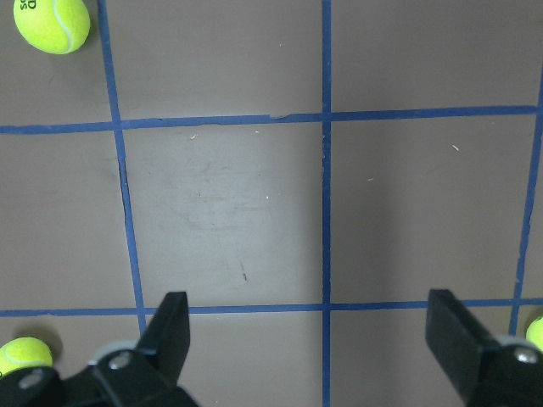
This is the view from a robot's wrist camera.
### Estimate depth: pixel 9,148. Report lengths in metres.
0.461 metres

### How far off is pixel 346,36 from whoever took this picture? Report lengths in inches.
16.8 inches

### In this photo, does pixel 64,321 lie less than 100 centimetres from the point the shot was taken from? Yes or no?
Yes

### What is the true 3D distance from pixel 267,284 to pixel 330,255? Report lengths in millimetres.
87 millimetres

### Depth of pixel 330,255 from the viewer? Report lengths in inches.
19.2 inches

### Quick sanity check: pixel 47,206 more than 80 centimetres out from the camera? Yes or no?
No

